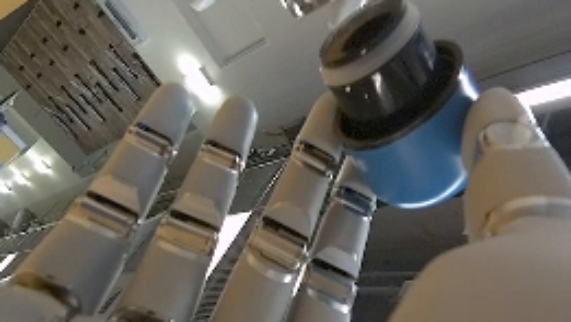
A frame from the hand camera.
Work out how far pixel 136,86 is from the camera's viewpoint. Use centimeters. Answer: 527.5 centimeters
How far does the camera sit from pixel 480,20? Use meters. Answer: 3.764 meters
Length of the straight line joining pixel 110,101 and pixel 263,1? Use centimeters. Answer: 217.4 centimeters
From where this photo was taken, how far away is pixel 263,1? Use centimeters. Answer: 434.7 centimeters
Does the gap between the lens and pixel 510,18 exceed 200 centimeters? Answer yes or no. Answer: Yes
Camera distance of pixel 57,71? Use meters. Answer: 5.564 meters
